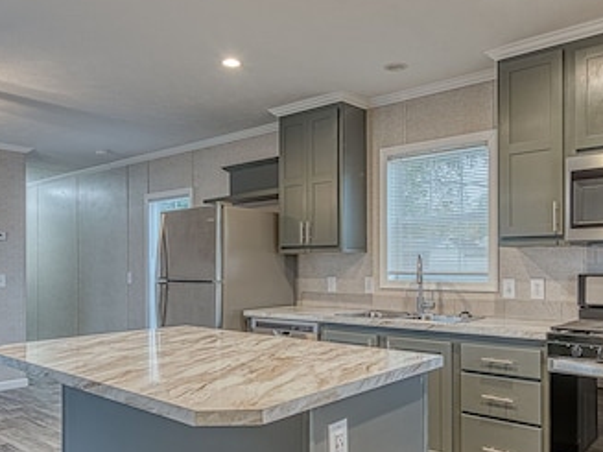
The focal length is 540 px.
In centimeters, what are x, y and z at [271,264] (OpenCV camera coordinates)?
(-23, 34, 458)

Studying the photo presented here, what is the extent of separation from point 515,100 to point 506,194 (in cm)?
54

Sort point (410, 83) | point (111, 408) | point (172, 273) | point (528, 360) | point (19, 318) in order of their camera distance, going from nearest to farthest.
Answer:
point (111, 408)
point (528, 360)
point (410, 83)
point (172, 273)
point (19, 318)

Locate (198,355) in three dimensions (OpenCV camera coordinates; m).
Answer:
(-0.37, 0.48, 1.99)

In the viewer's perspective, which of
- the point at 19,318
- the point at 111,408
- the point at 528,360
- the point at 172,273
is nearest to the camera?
the point at 111,408

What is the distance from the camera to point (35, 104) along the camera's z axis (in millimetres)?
4566

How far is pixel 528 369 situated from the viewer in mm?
2584

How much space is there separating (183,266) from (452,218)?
2.22 m

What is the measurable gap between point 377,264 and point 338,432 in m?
2.70

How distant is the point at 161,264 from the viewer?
15.6 ft

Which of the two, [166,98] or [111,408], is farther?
[166,98]

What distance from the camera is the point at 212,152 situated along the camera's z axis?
18.7ft

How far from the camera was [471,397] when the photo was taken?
280 cm

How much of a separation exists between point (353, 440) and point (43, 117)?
4.40 metres

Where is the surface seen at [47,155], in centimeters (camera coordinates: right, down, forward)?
(-283, -76, 654)

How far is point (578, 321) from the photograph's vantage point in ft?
8.78

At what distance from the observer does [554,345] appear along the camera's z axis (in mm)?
2452

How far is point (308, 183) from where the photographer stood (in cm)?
422

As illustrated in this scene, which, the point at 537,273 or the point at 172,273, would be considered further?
the point at 172,273

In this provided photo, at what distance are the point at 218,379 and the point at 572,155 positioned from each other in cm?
222

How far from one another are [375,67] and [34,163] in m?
5.03

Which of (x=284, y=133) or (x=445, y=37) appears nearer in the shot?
(x=445, y=37)

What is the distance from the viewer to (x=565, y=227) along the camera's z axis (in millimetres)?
2680
